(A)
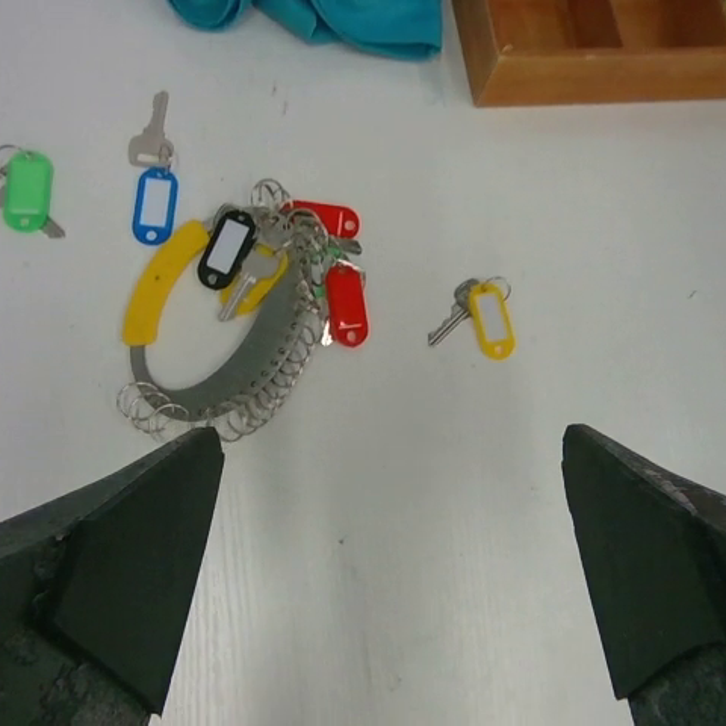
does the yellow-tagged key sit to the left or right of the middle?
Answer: right
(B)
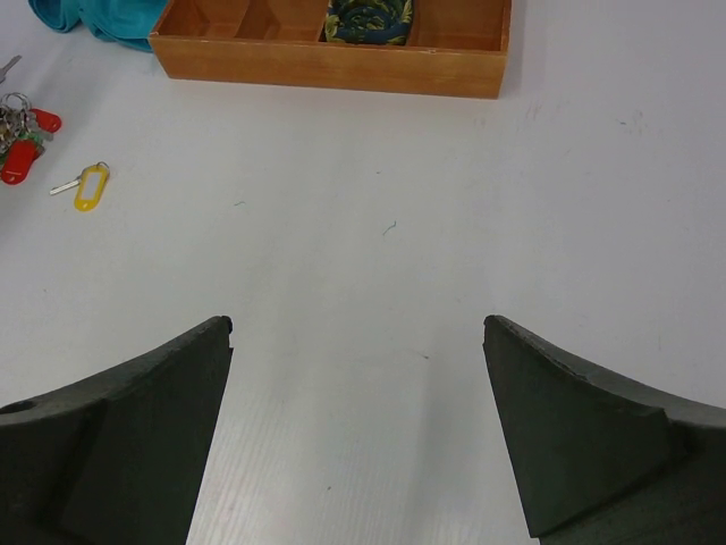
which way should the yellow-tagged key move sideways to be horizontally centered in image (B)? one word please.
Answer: right
